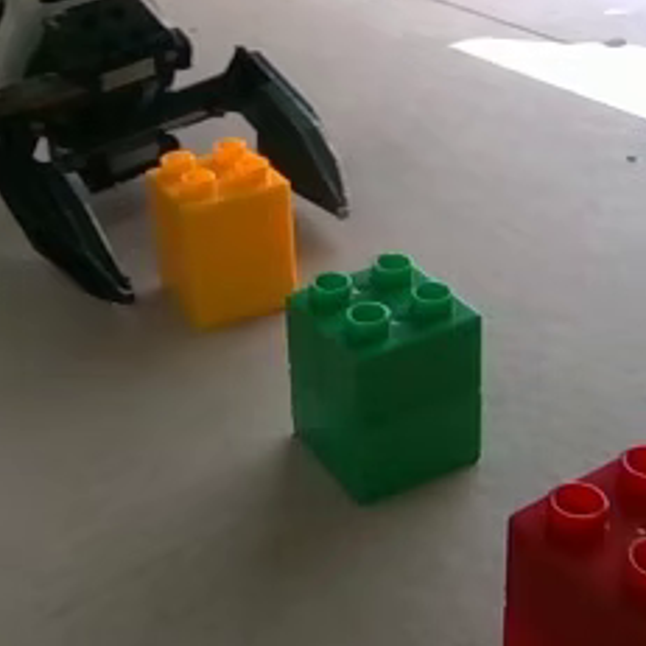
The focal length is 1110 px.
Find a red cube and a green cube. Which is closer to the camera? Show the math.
Red cube: at (625, 644), depth ~ 16.1 cm
Green cube: at (381, 339), depth ~ 23.1 cm
Comparison: 16.1 < 23.1
Closer to the camera: red cube
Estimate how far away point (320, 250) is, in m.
0.34
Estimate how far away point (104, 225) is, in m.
0.38
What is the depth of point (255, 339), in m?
0.31
